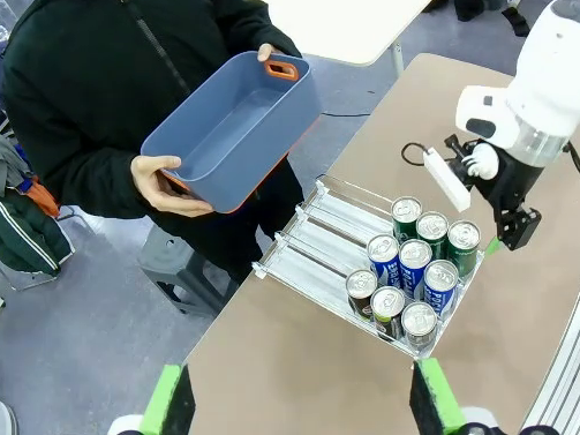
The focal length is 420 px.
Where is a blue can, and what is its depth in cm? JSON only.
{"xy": [384, 247], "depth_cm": 64.4}
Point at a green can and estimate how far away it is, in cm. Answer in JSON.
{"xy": [464, 235], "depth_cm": 61.2}
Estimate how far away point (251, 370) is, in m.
0.75
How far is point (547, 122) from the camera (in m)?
0.35
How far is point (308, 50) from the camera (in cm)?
119.9
